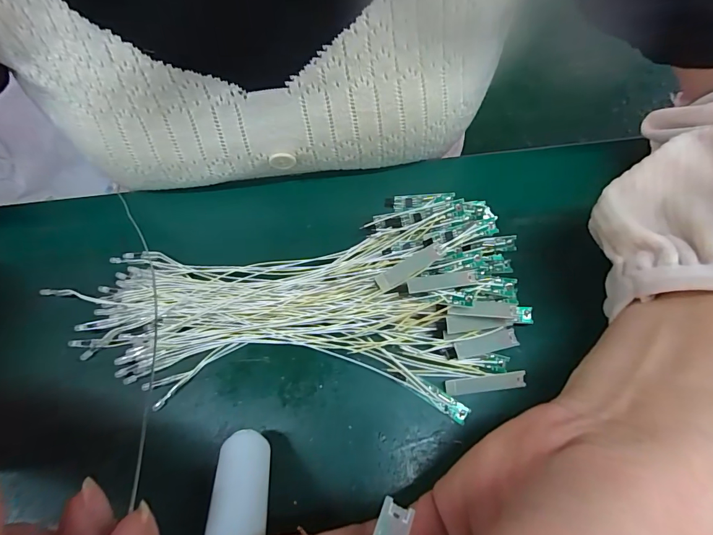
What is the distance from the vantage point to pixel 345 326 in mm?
195

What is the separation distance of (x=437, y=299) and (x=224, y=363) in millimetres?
111

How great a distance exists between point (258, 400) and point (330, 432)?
3.8 cm

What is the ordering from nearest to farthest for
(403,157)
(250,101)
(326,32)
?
(326,32), (250,101), (403,157)

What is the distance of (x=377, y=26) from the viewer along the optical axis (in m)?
0.178

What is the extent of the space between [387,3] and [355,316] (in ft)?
0.467

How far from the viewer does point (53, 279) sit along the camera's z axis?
21.9 cm

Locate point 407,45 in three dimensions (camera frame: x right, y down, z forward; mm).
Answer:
(24, -104, 185)

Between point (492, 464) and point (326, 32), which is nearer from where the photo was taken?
point (492, 464)

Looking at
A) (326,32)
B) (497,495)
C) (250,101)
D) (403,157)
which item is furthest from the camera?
(403,157)

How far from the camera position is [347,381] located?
19.2cm

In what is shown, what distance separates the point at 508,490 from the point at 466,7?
0.626 ft

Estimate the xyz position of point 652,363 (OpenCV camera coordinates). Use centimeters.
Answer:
(8.6, 2.8, 11.5)

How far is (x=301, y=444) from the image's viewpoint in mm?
179

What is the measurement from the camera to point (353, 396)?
0.619 ft

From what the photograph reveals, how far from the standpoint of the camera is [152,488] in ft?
0.632

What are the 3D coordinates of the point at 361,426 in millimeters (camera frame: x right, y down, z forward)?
(2, 74, 183)

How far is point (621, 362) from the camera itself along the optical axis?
12.2 centimetres

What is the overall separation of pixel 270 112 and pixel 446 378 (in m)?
0.160

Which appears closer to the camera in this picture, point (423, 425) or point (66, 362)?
point (423, 425)

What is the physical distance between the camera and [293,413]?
0.186 metres

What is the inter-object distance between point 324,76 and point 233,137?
0.195 ft
